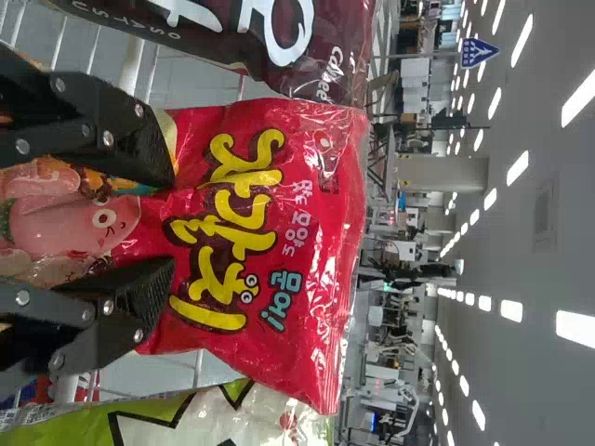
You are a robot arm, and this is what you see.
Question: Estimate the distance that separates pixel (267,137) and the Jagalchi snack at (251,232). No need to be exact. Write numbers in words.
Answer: forty-two millimetres

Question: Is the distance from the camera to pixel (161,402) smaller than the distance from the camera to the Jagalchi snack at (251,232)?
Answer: no

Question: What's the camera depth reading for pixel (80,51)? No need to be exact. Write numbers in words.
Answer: two hundred forty-five millimetres

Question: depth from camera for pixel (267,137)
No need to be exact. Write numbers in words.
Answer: one hundred fifty-eight millimetres

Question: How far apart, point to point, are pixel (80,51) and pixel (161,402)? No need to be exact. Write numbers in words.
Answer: two hundred thirty-two millimetres

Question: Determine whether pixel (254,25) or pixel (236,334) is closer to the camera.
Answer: pixel (236,334)

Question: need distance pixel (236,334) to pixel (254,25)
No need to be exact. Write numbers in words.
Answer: one hundred sixty millimetres

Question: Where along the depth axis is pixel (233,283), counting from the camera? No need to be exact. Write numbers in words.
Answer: one hundred fifty-one millimetres

